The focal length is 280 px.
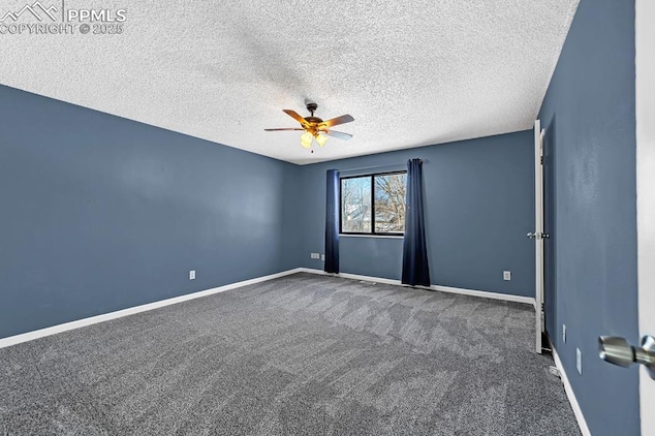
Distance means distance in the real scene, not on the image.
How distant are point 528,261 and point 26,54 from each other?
5.56 meters

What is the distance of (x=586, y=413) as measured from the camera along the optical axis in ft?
4.77

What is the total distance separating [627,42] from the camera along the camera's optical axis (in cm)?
95

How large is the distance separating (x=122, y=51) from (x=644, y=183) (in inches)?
113

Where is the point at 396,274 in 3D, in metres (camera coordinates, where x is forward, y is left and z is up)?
(4.86, -1.20, -0.98)

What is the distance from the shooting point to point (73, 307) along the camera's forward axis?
2.96 metres

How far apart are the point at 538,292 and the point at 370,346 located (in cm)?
148

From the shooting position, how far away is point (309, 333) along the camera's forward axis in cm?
281

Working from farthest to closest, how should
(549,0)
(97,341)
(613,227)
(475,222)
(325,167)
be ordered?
(325,167) > (475,222) > (97,341) > (549,0) > (613,227)

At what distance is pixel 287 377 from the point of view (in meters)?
2.02

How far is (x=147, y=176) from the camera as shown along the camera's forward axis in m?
3.61

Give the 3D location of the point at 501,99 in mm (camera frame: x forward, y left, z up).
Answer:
(2890, -1805, 1227)

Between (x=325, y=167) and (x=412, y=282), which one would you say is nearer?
(x=412, y=282)

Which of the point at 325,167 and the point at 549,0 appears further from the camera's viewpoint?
the point at 325,167

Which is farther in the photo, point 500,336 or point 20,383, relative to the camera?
point 500,336

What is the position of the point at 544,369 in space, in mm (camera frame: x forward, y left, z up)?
(2097, -1636, -1137)

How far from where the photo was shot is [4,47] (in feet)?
6.54

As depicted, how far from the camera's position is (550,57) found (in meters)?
2.13

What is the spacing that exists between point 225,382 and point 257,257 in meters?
3.25

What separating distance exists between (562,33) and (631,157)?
4.91 ft

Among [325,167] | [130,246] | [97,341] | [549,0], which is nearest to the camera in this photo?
[549,0]

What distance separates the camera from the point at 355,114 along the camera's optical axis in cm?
322

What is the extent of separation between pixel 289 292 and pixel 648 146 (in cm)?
419
